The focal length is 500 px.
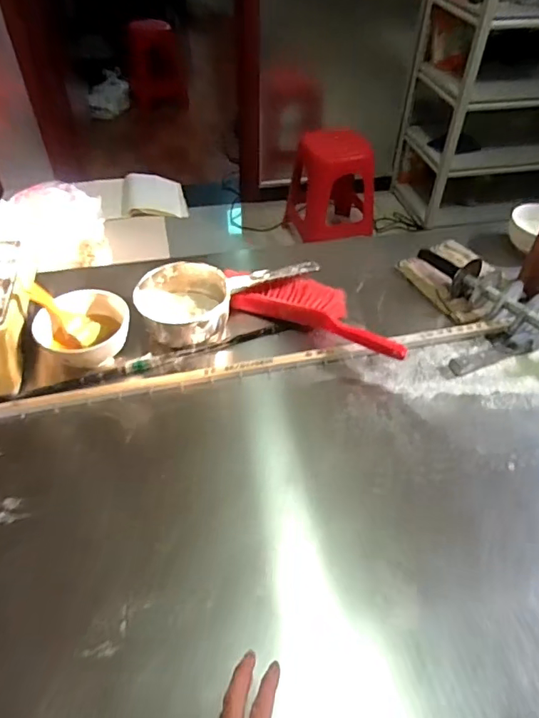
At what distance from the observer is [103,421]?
79.8 centimetres

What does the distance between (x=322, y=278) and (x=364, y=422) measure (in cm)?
45.6

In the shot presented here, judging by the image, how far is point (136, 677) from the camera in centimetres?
55.8

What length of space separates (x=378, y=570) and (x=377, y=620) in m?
0.059

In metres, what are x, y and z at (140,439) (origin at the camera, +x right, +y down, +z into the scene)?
(-0.203, 0.127, 0.777)

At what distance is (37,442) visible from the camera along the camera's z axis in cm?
77.2

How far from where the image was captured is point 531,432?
30.99 inches

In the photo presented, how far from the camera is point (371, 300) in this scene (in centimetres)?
101.6

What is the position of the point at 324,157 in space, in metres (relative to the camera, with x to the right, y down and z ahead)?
(0.256, -0.949, 2.327)

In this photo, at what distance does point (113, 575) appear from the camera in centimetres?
63.1

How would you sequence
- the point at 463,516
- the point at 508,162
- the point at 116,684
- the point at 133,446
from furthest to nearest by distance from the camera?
the point at 508,162 → the point at 133,446 → the point at 463,516 → the point at 116,684

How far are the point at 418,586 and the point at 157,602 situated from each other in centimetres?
32.9

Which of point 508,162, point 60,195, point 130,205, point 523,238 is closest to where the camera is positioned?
point 523,238

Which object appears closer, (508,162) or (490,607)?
(490,607)

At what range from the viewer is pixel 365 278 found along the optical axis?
1.058 meters

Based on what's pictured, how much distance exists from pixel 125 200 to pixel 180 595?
1.417m

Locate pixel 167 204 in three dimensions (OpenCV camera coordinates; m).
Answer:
(-0.351, -0.535, 1.711)

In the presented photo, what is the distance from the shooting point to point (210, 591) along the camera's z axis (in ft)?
2.029

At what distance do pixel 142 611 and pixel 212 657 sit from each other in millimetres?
102

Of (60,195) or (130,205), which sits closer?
(60,195)

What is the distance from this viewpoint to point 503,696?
0.544 m

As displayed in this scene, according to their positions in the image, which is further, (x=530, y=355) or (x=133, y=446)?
(x=530, y=355)

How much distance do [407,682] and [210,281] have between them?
0.714 m
